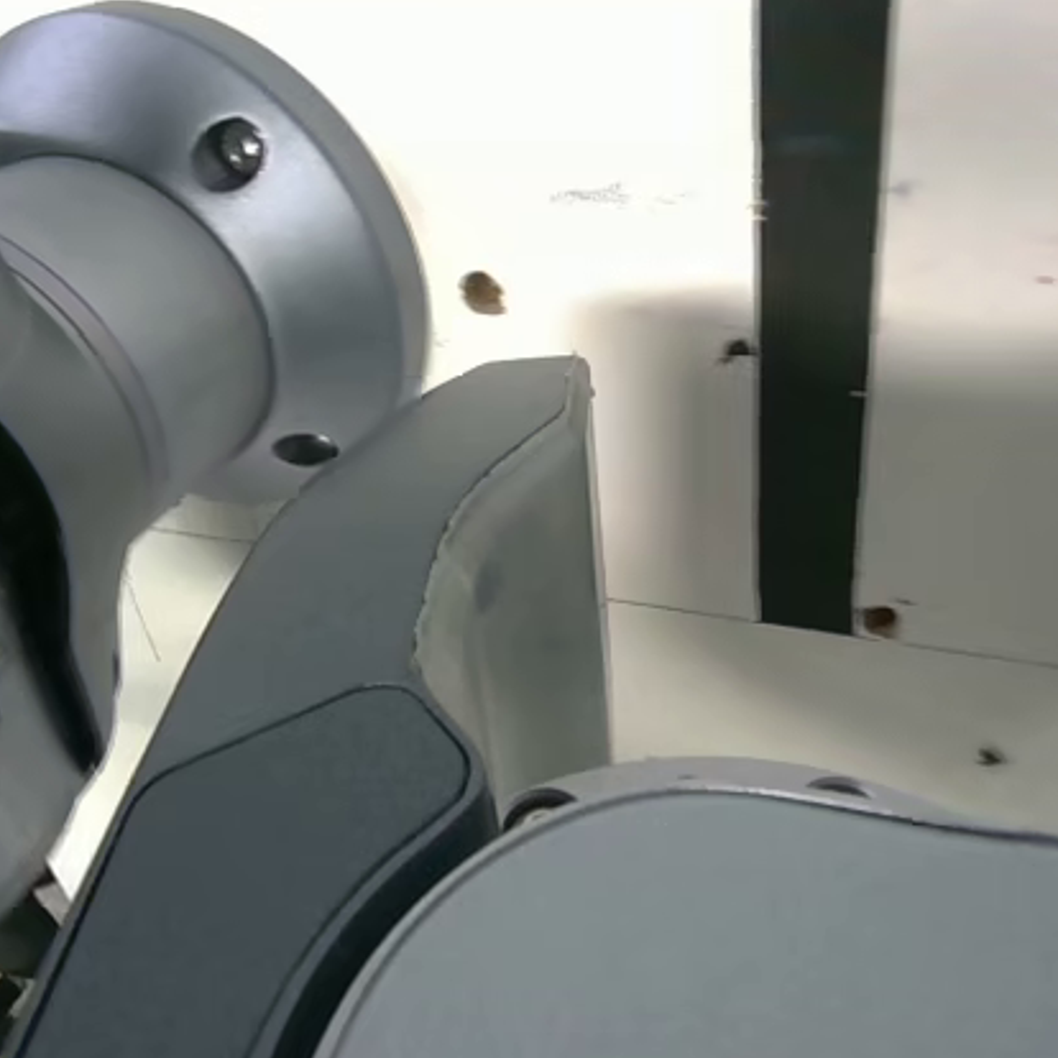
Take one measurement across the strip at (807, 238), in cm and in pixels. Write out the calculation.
Actual size ≈ 1.9 cm
Endpoints: (758, 238), (878, 239)
Size in the image = √((878 − 758)² + (239 − 238)²) = 120 px
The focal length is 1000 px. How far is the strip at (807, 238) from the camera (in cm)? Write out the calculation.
Distance = focal length × actual size ÷ size in the image = 1000 × 1.9 ÷ 120 = 15.8 cm
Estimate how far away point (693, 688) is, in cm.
23.1
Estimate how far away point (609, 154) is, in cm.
16.9
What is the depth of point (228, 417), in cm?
18.0
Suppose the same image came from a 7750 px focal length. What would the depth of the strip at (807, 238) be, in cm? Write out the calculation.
Distance = focal length × actual size ÷ size in the image = 7750 × 1.9 ÷ 120 = 122.7 cm
